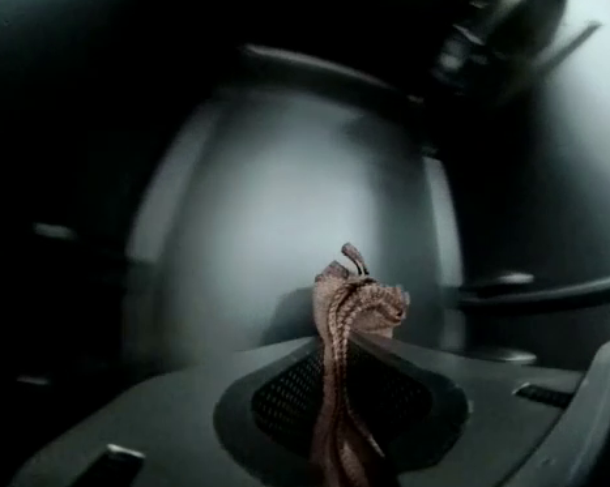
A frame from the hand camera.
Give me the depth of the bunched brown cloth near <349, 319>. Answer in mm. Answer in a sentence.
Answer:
Along the camera's viewing axis, the bunched brown cloth near <349, 319> is 88 millimetres out.
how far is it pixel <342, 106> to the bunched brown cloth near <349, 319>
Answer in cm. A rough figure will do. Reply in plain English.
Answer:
Straight-line distance, pixel <342, 106> to the bunched brown cloth near <349, 319>: 25 centimetres.
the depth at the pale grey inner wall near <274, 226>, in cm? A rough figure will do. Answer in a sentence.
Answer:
The distance from the camera to the pale grey inner wall near <274, 226> is 16 centimetres.
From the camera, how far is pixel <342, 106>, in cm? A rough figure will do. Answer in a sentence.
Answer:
Pixel <342, 106> lies at roughly 22 centimetres from the camera.
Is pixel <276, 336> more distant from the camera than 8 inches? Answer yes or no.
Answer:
No
